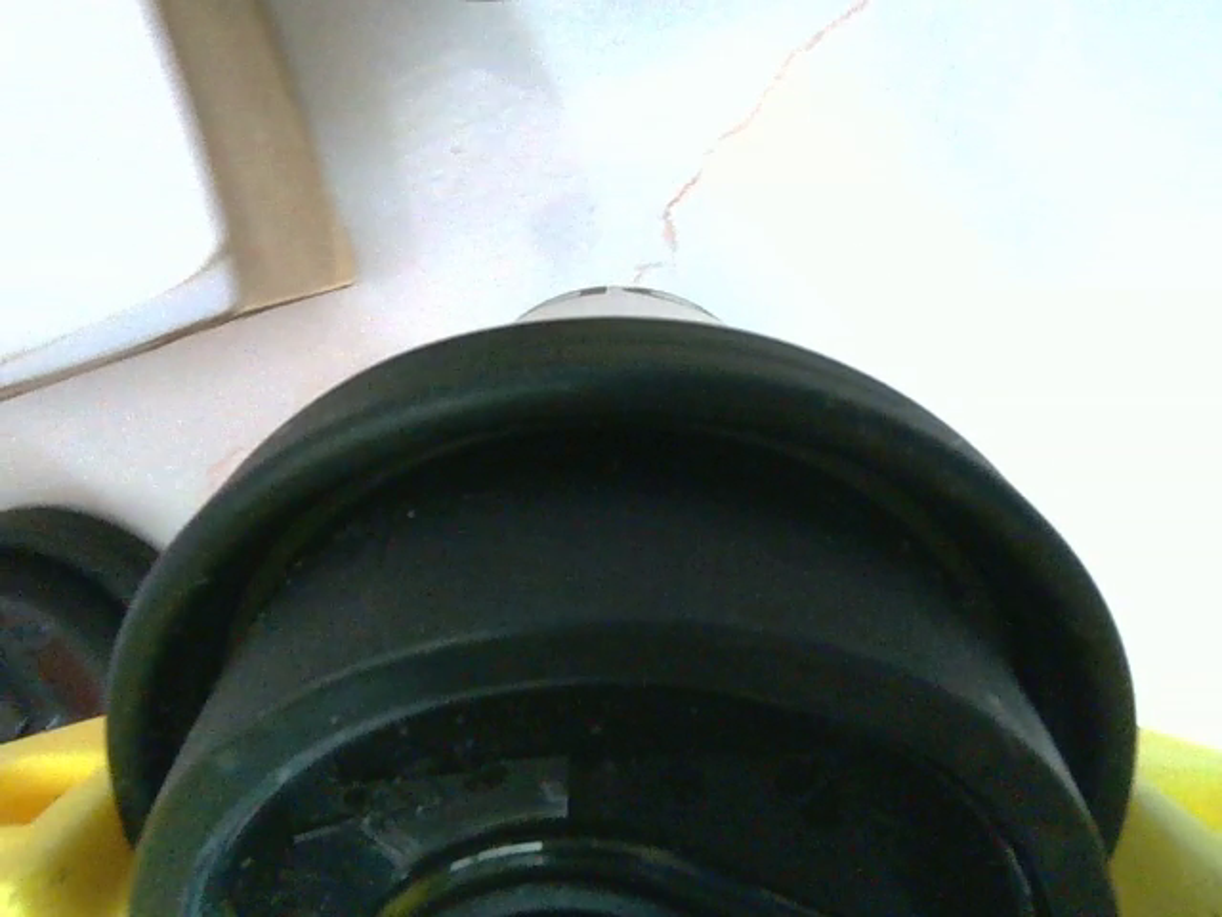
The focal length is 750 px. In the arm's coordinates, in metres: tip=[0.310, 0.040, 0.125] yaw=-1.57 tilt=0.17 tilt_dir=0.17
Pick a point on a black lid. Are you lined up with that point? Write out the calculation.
Black lid: pixel (611, 574)
Spot straight below the gripper: (628, 461)
Gap right in the image ≈ 0.000 m
Gap up in the image ≈ 0.038 m (measured in the arm's xy plane; from this camera angle, the point appears below the landing spot)
Image right, in the arm's axes = (cos(yaw), sin(yaw)) = (cos(-1.57), sin(-1.57)) = (0.001, -1.000)
Image up, in the arm's axes = (-sin(yaw), cos(yaw)) = (1.000, 0.001)
Move = gap right × image right + gap up × image up = 0.000 × (0.001, -1.000) + 0.038 × (1.000, 0.001) = (0.038, 0.000) m
New position = tip + move = (0.310, 0.040) + (0.038, 0.000) = (0.348, 0.040) m
Length of the move = √(0.038² + 0.000²) = 0.038 m
Lined up (within 0.02 m)? 0.038 ≥ 0.02, so no
